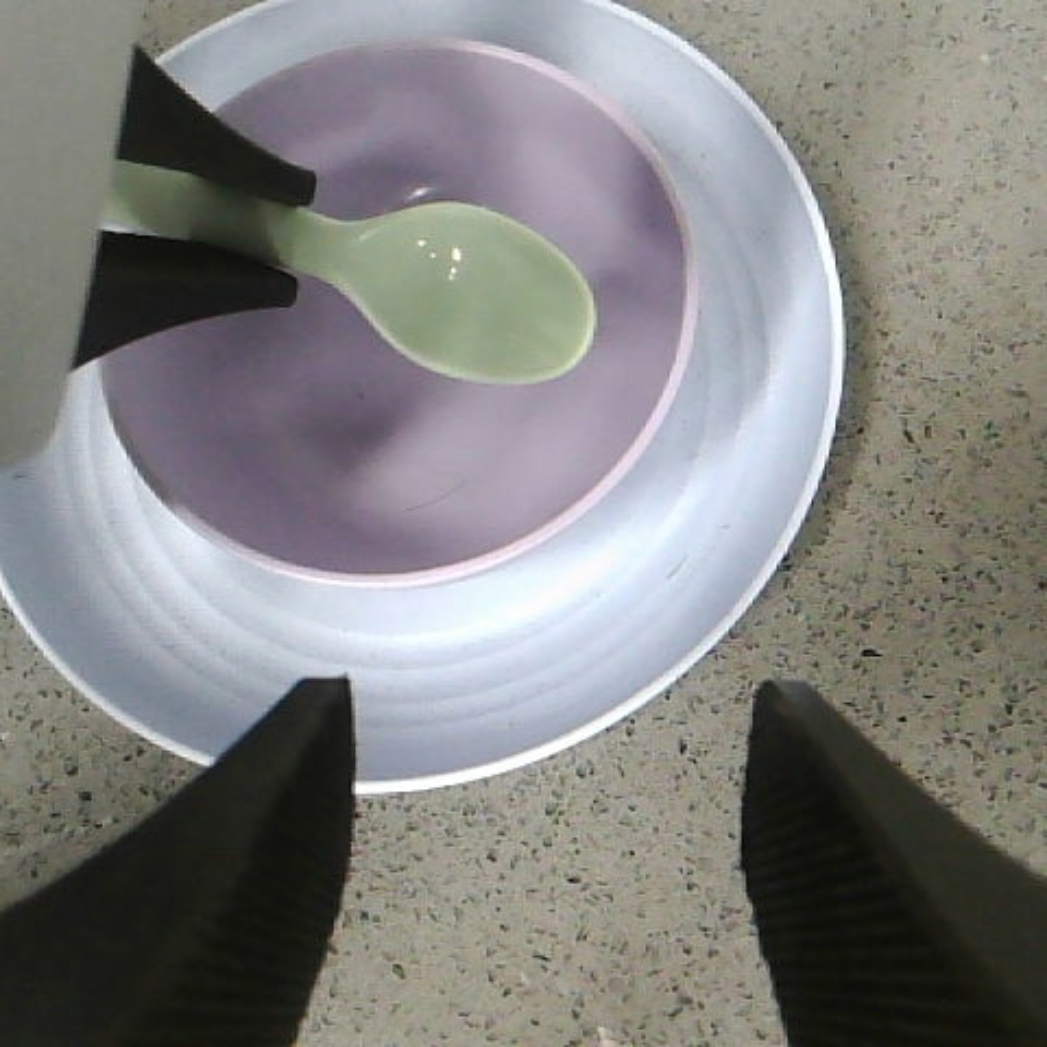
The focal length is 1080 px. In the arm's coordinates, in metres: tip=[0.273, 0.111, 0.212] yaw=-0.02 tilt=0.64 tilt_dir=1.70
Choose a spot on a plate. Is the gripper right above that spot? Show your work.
Plate: pixel (487, 670)
Where the gripper would land: (611, 771)
Gap right in the image ~ -0.027 m
Gap up in the image ~ 0.021 m
Image right, in the arm's axes = (cos(yaw), sin(yaw)) = (cos(-0.02), sin(-0.02)) = (1.000, -0.020)
Image up, in the arm's axes = (-sin(yaw), cos(yaw)) = (0.020, 1.000)
Move = gap right * image right + gap up * image up = -0.027 * (1.000, -0.020) + 0.021 * (0.020, 1.000) = (-0.027, 0.022) m
New position = tip + move = (0.273, 0.111) + (-0.027, 0.022) = (0.246, 0.133) m
Distance to move = sqrt((-0.027)**2 + 0.022**2) = 0.035 m
Lined up (within 0.02 m)? 0.035 >= 0.02, so no
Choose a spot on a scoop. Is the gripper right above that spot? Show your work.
Scoop: pixel (463, 289)
Where the gripper would land: (611, 771)
Gap right in the image ~ -0.027 m
Gap up in the image ~ 0.092 m
Image right, in the arm's axes = (cos(yaw), sin(yaw)) = (cos(-0.02), sin(-0.02)) = (1.000, -0.020)
Image up, in the arm's axes = (-sin(yaw), cos(yaw)) = (0.020, 1.000)
Move = gap right * image right + gap up * image up = -0.027 * (1.000, -0.020) + 0.092 * (0.020, 1.000) = (-0.025, 0.093) m
New position = tip + move = (0.273, 0.111) + (-0.025, 0.093) = (0.248, 0.204) m
Distance to move = sqrt((-0.025)**2 + 0.093**2) = 0.096 m
Lined up (within 0.02 m)? 0.096 >= 0.02, so no
